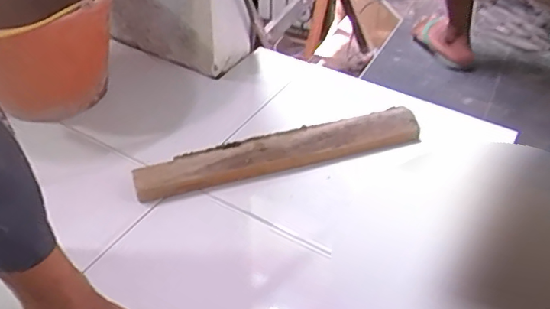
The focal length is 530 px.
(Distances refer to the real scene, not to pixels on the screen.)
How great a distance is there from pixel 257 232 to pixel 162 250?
0.126 meters

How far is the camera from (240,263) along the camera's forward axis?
0.668 m

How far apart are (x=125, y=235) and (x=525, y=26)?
4.453ft

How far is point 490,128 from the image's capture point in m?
0.911

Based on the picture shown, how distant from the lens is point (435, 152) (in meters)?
0.867

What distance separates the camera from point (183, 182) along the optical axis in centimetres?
75.2

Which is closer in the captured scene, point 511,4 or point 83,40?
point 83,40

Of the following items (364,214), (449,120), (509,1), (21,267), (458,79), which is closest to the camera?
(21,267)

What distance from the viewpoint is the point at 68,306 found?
50.9 cm

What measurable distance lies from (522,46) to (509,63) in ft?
0.496

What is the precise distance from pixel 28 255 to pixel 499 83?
3.958 ft

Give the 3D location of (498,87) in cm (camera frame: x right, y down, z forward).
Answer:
(56.3, -16.8, 133.1)

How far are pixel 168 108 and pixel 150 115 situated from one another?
0.043 m

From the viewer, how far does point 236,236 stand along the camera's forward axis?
69.8 centimetres

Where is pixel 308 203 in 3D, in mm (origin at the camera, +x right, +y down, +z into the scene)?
(49, 72, 773)

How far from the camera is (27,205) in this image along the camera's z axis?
0.481 m

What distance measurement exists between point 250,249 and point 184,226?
0.322 feet

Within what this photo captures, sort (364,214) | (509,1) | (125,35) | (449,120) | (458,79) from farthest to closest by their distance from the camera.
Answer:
(509,1) → (458,79) → (125,35) → (449,120) → (364,214)

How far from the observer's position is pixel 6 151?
466 millimetres

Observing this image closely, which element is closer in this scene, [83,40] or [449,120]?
[83,40]

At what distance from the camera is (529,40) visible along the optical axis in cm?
153.5

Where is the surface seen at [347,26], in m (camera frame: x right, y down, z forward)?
(0.261, -0.462, 1.909)

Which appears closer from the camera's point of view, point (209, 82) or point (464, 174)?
point (464, 174)
